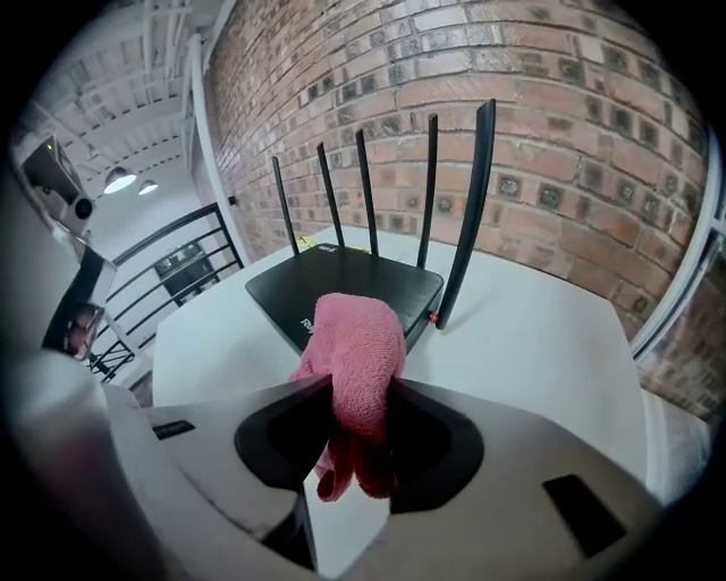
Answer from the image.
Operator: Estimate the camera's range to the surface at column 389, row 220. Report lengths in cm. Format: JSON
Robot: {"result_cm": 46.1}
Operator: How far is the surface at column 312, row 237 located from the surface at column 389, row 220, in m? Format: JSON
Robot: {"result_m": 0.247}
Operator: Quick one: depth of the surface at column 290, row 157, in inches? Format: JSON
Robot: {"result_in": 22.0}
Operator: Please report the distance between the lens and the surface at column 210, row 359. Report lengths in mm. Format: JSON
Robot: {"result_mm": 189}
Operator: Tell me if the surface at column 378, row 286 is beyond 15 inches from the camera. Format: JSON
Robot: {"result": false}
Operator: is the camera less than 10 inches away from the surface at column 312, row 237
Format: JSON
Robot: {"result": false}
